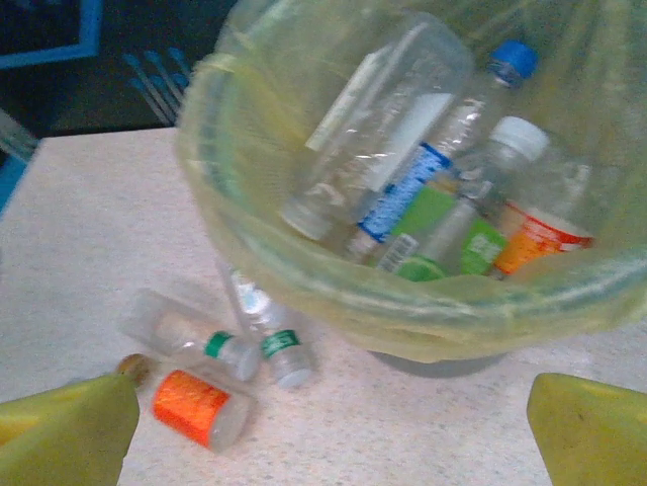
For the next grasp on the white cap located at 516,132, shift left or shift right?
Answer:
right
up or down, tool frame, gripper line to the white cap located at 516,132, how far
Answer:
up: 2.9 cm
How far past the fingertips, in the pointing direction, is the white cap located at 516,132?
Answer:
approximately 17.6 cm
